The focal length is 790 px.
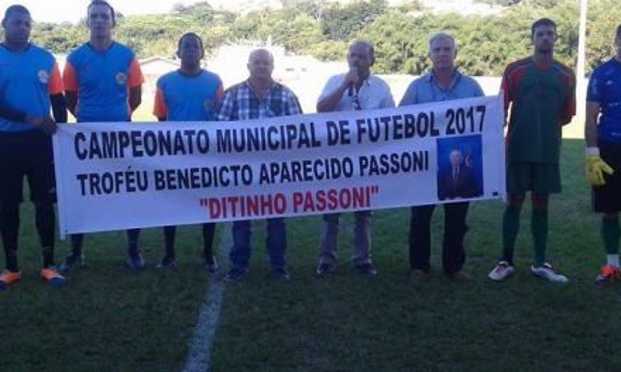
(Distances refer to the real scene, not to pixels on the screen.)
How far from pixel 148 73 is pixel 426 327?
167 feet

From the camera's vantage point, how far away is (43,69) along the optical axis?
233 inches

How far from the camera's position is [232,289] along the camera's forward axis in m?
6.11

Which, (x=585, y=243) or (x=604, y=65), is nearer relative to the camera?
(x=604, y=65)

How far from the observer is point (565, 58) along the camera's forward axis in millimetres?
61174

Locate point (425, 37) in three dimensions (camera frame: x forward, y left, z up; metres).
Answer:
(65.79, -9.65, 12.50)

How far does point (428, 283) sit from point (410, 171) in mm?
910

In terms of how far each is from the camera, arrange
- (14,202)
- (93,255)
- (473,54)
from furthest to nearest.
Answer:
(473,54) > (93,255) > (14,202)

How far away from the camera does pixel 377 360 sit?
4.69 m

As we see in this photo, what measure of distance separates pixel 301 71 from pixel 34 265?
172 feet

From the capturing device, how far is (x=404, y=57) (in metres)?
67.5

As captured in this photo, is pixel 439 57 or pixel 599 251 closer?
pixel 439 57

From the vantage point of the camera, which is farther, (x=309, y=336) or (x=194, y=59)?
(x=194, y=59)

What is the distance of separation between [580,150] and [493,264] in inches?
441

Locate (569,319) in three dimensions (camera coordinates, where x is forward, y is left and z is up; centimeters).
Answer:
(544, -178, -92)

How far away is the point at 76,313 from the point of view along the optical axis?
549 cm

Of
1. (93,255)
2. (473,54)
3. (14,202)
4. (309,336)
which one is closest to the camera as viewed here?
(309,336)

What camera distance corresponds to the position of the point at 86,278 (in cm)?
640

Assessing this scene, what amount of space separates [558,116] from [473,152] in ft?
2.37

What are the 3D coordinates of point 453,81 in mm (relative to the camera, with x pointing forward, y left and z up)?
(6310, -1152, 846)

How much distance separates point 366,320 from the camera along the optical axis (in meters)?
5.39

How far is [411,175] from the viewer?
20.6ft

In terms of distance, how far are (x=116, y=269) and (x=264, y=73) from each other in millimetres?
2120
